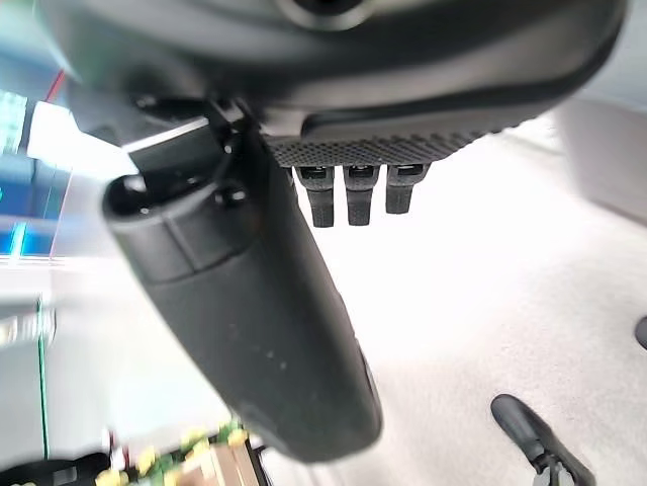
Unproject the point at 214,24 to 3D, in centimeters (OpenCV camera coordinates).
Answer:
(-1.5, -3.2, 4.2)

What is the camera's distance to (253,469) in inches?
23.63

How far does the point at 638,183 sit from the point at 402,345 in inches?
20.56

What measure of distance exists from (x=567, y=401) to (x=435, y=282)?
12.08 inches

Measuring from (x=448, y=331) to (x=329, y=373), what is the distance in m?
0.64

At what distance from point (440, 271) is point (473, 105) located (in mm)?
679

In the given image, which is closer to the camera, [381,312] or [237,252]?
[237,252]

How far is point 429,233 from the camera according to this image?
0.70 m

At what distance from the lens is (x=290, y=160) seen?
7.8cm

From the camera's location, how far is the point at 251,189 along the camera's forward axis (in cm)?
6.2

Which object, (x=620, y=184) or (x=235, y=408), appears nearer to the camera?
(x=235, y=408)

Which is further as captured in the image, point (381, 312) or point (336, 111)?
point (381, 312)

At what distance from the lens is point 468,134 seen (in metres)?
0.06

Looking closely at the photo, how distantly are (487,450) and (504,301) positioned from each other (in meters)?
0.30

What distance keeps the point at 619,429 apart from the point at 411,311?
15.44 inches

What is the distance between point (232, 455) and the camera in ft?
1.94

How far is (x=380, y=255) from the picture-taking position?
2.549 ft

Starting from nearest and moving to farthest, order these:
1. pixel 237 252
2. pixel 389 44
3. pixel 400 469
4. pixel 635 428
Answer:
pixel 389 44 < pixel 237 252 < pixel 635 428 < pixel 400 469

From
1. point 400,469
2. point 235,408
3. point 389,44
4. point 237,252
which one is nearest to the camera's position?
point 389,44

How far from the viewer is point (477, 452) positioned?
611mm

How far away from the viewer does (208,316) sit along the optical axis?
7.0 cm

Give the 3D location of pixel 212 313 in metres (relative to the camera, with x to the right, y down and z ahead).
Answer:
(-0.026, 0.014, 0.070)

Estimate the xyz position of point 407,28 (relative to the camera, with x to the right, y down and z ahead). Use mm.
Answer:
(11, -31, 42)
